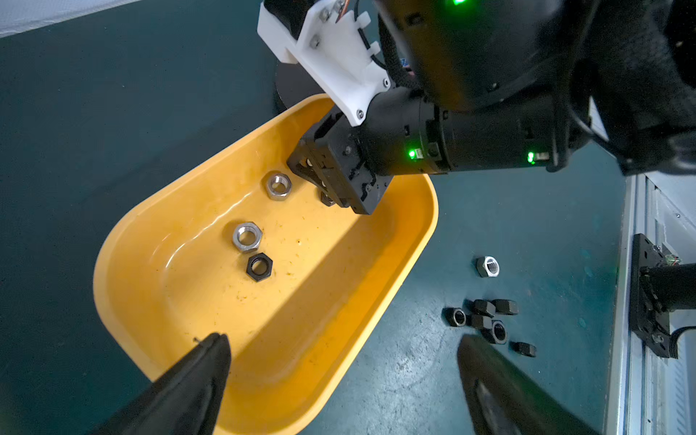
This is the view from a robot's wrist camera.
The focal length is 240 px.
Input: Of the two, point (529,100) and point (372,49), which one is farther back?
Output: point (372,49)
Input: How far is point (535,83) from me, looking through this camera?
Output: about 4.0 inches
Input: Say the depth of point (429,215).
Output: about 9.1 inches
Input: I want to know how far point (492,211) is from point (529,100).
Output: about 11.1 inches
